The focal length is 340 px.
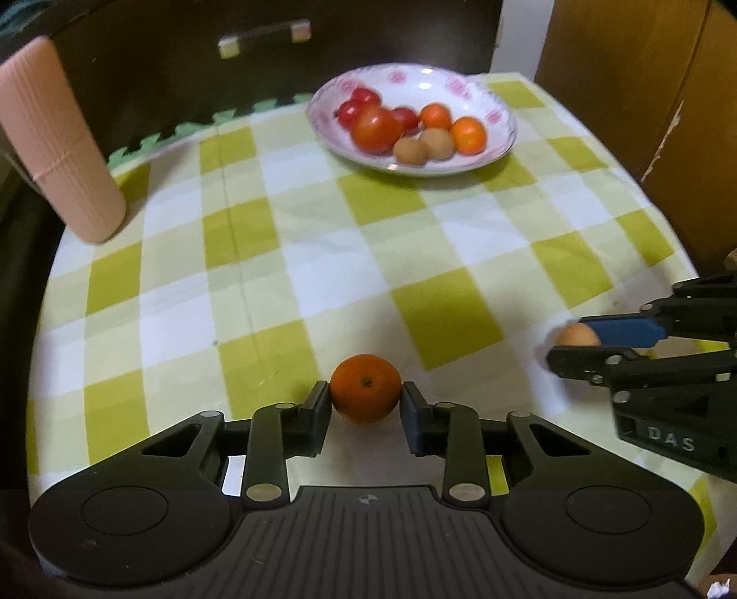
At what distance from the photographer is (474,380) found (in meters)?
0.19

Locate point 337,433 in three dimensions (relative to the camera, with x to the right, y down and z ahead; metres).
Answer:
(-0.016, 0.066, 0.177)

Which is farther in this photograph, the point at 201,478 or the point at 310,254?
the point at 310,254

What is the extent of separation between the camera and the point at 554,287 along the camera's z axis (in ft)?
0.72

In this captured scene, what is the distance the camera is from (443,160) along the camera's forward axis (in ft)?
0.88

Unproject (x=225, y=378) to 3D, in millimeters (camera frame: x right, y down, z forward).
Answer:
(-84, 40, 189)

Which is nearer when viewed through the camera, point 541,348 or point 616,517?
point 616,517

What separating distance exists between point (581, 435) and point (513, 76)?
0.43m

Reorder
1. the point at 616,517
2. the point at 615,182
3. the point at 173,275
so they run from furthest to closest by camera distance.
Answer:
1. the point at 615,182
2. the point at 173,275
3. the point at 616,517

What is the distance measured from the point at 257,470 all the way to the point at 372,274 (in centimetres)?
16.8

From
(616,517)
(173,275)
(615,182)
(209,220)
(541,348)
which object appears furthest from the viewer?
(615,182)

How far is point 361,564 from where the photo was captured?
0.141 feet

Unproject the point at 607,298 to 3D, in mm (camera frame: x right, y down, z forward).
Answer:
(182, -9, 215)

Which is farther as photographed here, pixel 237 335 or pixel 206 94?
pixel 206 94

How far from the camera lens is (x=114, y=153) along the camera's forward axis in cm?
29.8

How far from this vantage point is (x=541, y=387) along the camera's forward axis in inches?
7.40

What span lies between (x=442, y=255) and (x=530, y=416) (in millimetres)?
157

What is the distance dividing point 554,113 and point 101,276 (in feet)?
1.65

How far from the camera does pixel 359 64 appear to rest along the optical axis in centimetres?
31.8

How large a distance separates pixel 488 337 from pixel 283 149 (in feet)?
0.78

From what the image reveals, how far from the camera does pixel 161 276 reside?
0.22 m

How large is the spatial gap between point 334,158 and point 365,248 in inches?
4.09

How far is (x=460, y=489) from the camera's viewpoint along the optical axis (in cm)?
6.2
